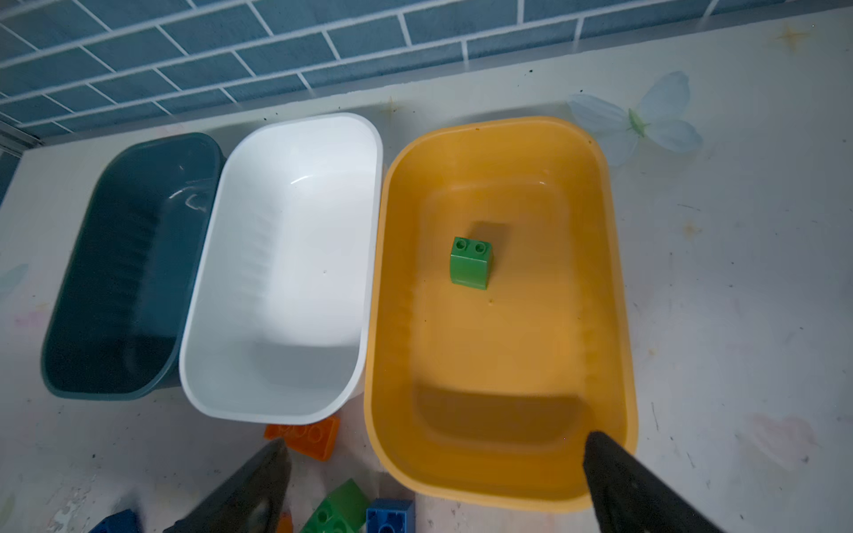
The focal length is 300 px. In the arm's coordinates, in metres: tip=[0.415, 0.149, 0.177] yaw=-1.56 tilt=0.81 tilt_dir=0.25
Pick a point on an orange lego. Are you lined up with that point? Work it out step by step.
Orange lego: at (309, 435)
Going straight down, the gripper lands at: (479, 407)
Offset right in the image ≈ -0.145 m
Offset up in the image ≈ -0.021 m
Image right, in the arm's axes = (cos(yaw), sin(yaw)) = (cos(-1.56), sin(-1.56)) = (0.011, -1.000)
Image up, in the arm's axes = (-sin(yaw), cos(yaw)) = (1.000, 0.011)
Move = offset right · image right + offset up · image up = -0.145 · (0.011, -1.000) + (-0.021) · (1.000, 0.011) = (-0.023, 0.145) m
Target = tip + move = (0.415, 0.149) + (-0.023, 0.145) = (0.392, 0.294) m
Length of the move = √((-0.023)² + 0.145²) = 0.147 m
Lined up (within 0.02 m)? 0.147 ≥ 0.02, so no
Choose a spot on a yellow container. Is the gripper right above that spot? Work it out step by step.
Yellow container: at (508, 369)
Going straight down, the gripper lands at: (479, 407)
Offset right in the image ≈ 0.025 m
Offset up in the image ≈ 0.028 m
Image right, in the arm's axes = (cos(yaw), sin(yaw)) = (cos(-1.56), sin(-1.56)) = (0.011, -1.000)
Image up, in the arm's axes = (-sin(yaw), cos(yaw)) = (1.000, 0.011)
Move = offset right · image right + offset up · image up = 0.025 · (0.011, -1.000) + 0.028 · (1.000, 0.011) = (0.028, -0.025) m
Target = tip + move = (0.415, 0.149) + (0.028, -0.025) = (0.443, 0.124) m
Length of the move = √(0.028² + (-0.025)²) = 0.038 m
Lined up (within 0.02 m)? 0.038 ≥ 0.02, so no
